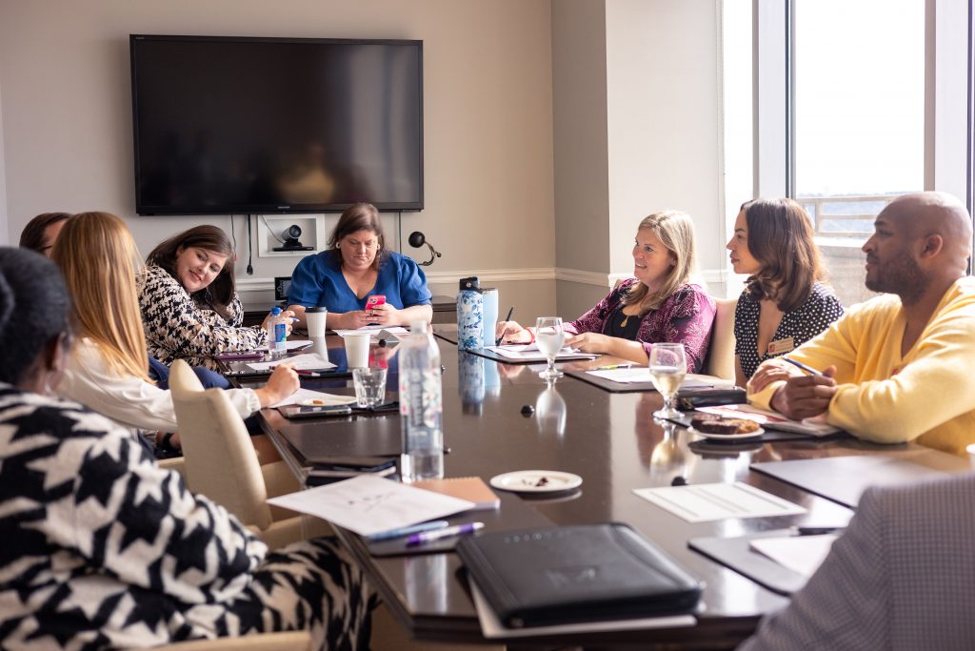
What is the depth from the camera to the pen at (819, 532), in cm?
123.9
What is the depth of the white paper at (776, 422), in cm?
192.0
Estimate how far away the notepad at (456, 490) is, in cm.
144.7
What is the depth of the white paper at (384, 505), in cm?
137.2
